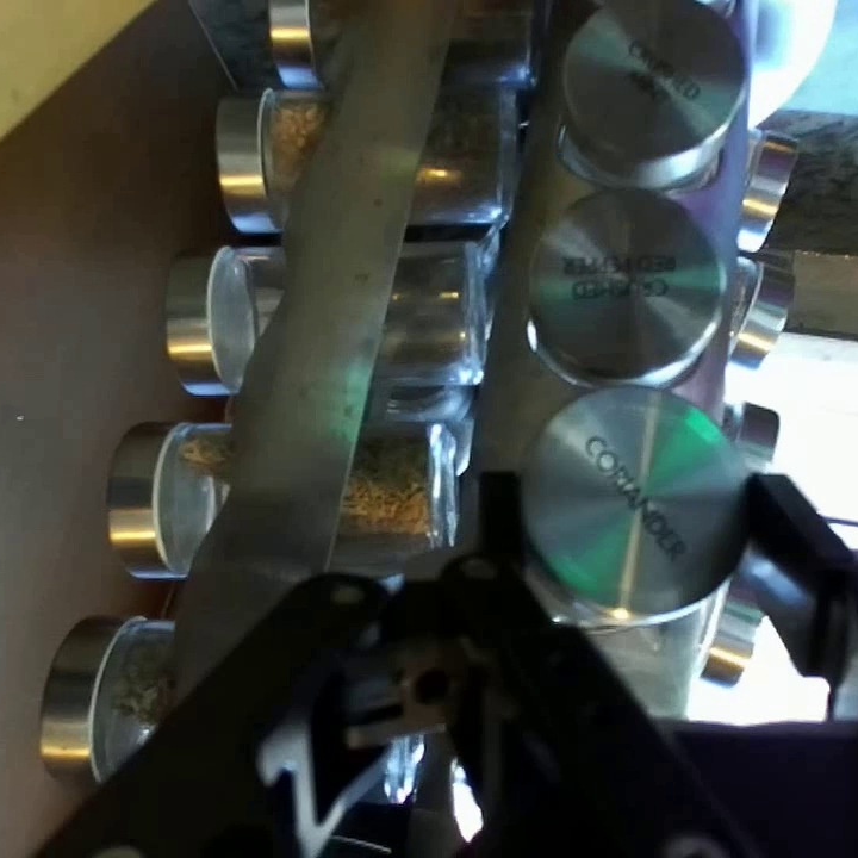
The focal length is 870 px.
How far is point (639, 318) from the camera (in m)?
0.17
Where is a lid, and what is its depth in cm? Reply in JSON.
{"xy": [657, 75], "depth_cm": 17.9}
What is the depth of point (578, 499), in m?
0.15
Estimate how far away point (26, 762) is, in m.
0.37
